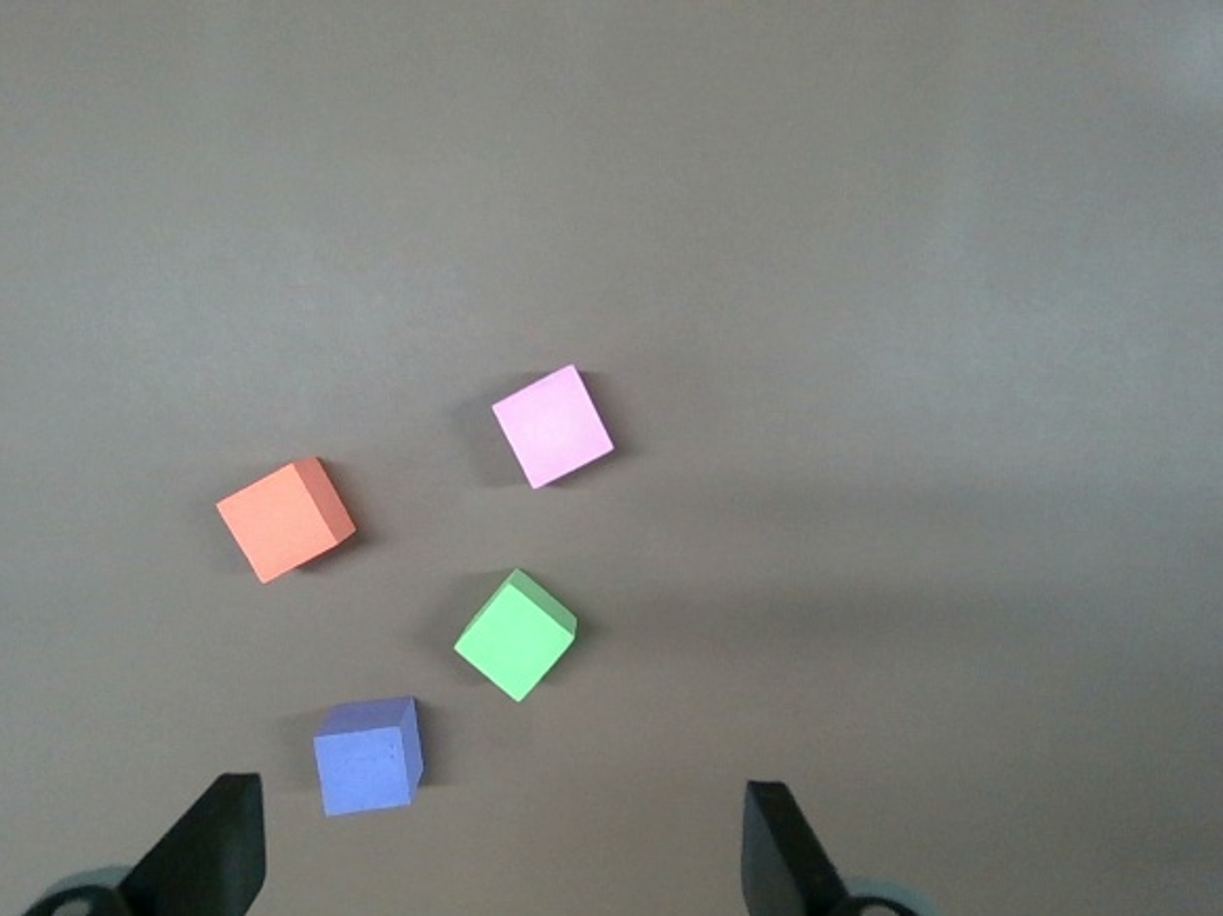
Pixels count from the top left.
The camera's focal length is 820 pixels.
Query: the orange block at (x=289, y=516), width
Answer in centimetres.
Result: Best guess: 7 centimetres.
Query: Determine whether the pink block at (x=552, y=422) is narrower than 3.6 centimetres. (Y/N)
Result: N.
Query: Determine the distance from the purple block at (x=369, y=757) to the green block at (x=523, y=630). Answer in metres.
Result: 0.14 metres
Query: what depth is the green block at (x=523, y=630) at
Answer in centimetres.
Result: Approximately 56 centimetres.
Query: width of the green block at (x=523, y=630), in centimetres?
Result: It measures about 6 centimetres.
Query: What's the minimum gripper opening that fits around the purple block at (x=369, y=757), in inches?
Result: Around 3 inches, I'd say.
